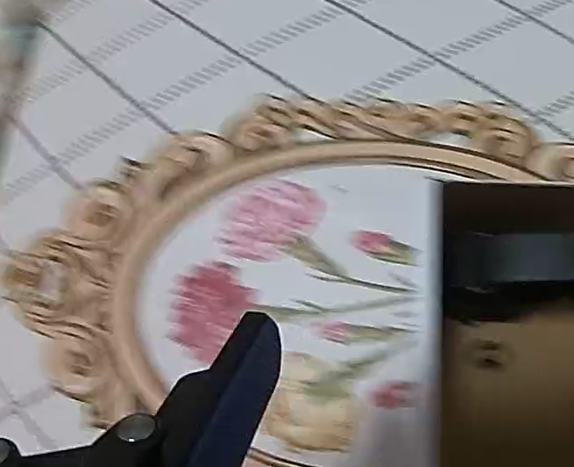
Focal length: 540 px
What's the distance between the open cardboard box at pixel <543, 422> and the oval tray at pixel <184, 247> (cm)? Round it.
~18 centimetres

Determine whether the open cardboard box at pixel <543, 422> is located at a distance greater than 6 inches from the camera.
yes

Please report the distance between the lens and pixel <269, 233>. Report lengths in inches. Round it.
~10 inches

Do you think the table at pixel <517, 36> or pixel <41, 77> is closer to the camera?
the table at pixel <517, 36>

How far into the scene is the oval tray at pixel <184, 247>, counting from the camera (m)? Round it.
~0.26 metres

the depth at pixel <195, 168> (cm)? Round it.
~27 centimetres

